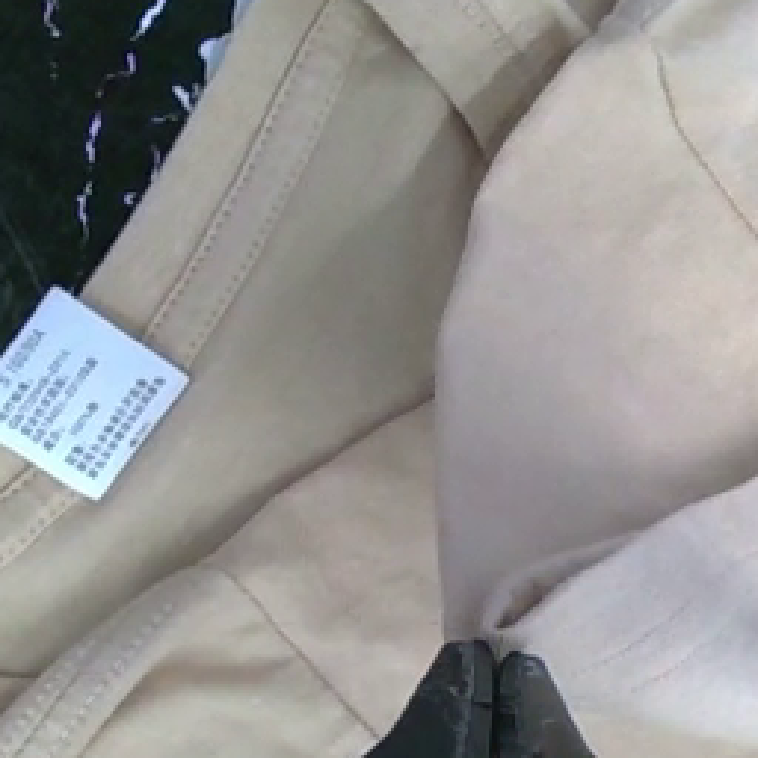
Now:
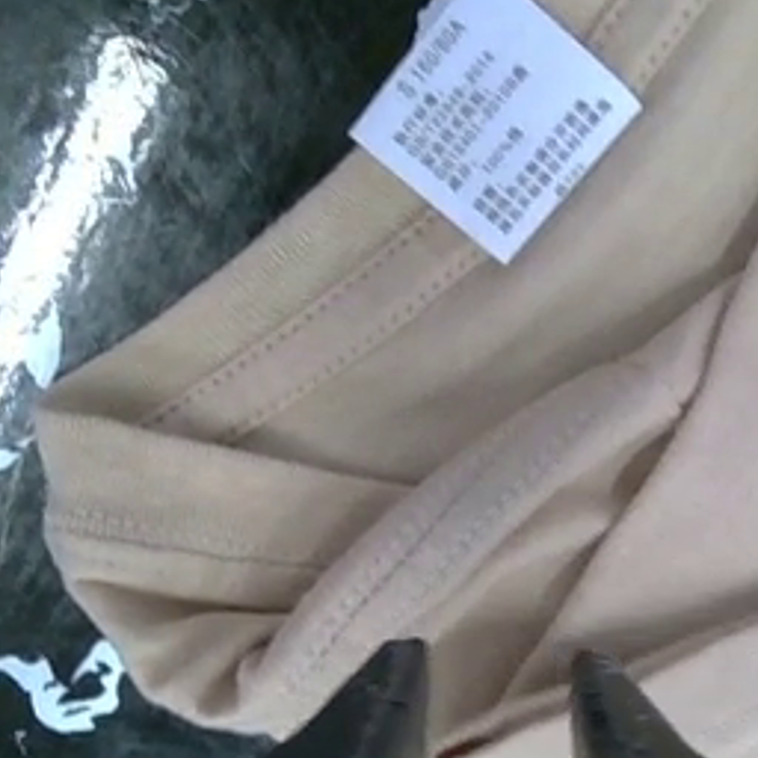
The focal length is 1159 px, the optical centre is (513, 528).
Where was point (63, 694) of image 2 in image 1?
out of view
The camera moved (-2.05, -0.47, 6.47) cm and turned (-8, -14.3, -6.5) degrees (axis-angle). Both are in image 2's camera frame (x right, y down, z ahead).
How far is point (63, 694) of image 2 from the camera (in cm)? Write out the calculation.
Match in image 1: out of view, so can't triangulate
Depth ≈ 19.6 cm
